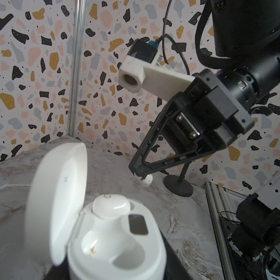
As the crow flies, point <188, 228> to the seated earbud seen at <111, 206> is 46.7 cm.
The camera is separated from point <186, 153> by 16.7 cm.
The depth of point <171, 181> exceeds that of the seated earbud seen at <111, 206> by 57.0 cm.
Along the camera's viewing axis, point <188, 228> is 47.3 cm out.
